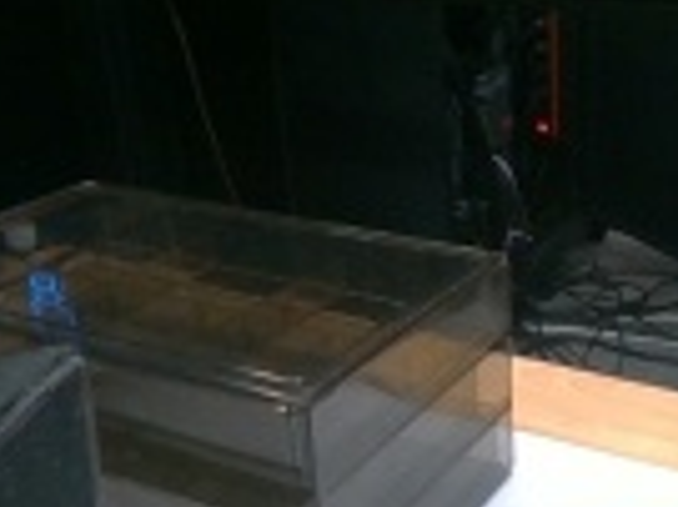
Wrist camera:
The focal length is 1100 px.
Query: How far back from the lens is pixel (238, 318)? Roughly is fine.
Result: It's 49 centimeters away.
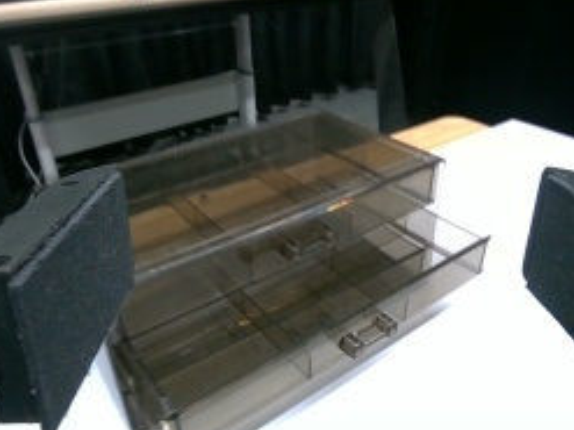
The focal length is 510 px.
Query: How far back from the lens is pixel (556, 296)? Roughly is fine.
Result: It's 10 centimeters away.
